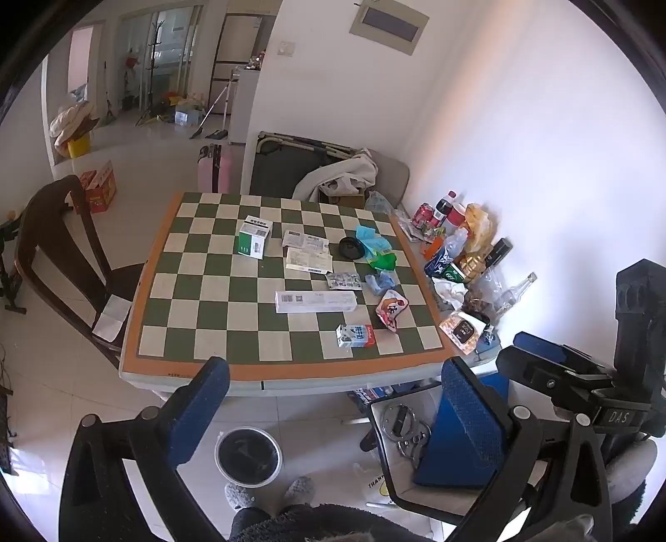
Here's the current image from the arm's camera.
### How far away from the viewer does the blister pack at pixel (342, 279) sit?
a: 1.961 metres
b: 0.787 metres
c: 3.094 metres
d: 1.243 metres
b

### For the long white box at pixel (315, 301) and the black round lid at pixel (350, 247), which is farther from the camera?
a: the black round lid
b: the long white box
a

### Depth reading at the stool at pixel (397, 474)?
a: 1.187 metres
b: 1.939 metres
c: 0.727 metres
c

### What's the depth of the lined bin at pixel (248, 455) in this frame?
a: 0.565 metres
b: 0.849 metres
b

### How far is the red snack pouch at pixel (391, 309) from where the picture was taken?
a: 0.747 metres
b: 0.340 metres
a

